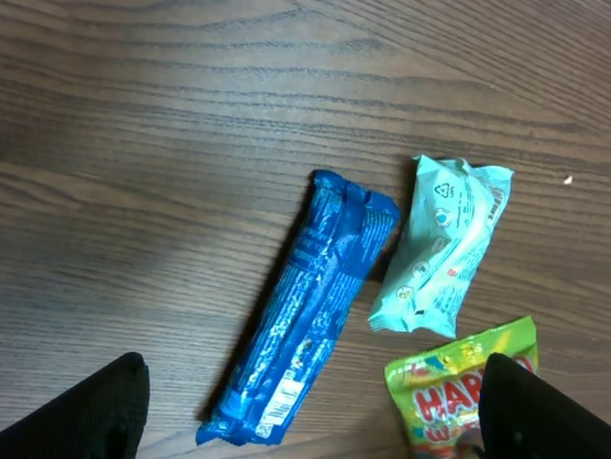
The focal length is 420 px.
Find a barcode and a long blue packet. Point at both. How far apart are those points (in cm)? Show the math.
Barcode: pixel (498, 191), depth: about 28.0 cm
Long blue packet: pixel (345, 231), depth: about 25.1 cm
Difference across the image: about 11.0 cm
Depth difference = 28.0 - 25.1 = 2.9 cm
Distance = sqrt(difference across the image^2 + depth difference^2) = sqrt(11.0^2 + 2.9^2) = 11.4 cm
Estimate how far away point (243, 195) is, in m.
0.252
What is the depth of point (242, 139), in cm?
24.2
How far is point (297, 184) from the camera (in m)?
0.260
